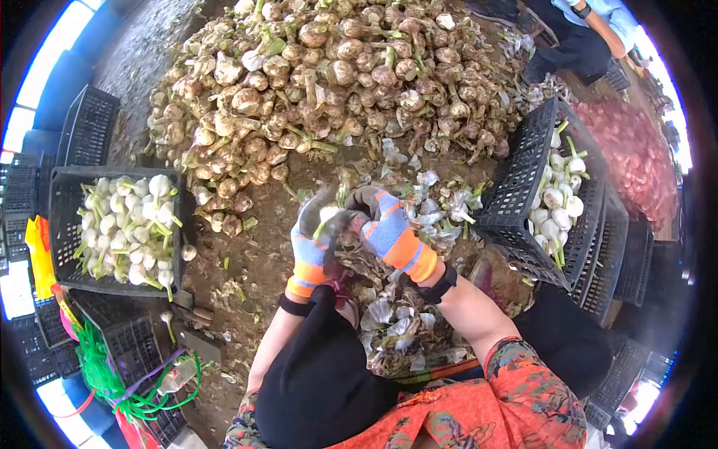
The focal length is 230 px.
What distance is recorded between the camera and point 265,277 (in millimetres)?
573

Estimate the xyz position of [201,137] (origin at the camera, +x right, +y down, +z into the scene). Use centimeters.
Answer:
(-32.0, -19.1, 40.8)

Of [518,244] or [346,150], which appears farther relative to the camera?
[346,150]

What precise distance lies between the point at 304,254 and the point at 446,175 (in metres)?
0.445

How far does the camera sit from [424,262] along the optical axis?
295mm

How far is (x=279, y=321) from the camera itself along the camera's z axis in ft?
1.100

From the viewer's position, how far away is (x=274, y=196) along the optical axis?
1.878ft

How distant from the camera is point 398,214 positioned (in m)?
0.295

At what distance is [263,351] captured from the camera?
32.1 cm

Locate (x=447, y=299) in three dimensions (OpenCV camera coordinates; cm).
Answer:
(14.6, 11.0, 30.0)

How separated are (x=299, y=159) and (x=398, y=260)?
40.0 cm

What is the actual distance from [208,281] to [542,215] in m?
0.947

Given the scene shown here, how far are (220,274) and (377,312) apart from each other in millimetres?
439

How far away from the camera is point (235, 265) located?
567 millimetres

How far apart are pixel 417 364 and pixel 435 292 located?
1.011 feet

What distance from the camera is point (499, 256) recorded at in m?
0.569

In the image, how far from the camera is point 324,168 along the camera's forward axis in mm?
581

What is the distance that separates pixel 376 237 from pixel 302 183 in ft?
1.129

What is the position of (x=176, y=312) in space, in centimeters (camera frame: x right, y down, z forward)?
(-57.5, 30.0, 57.6)
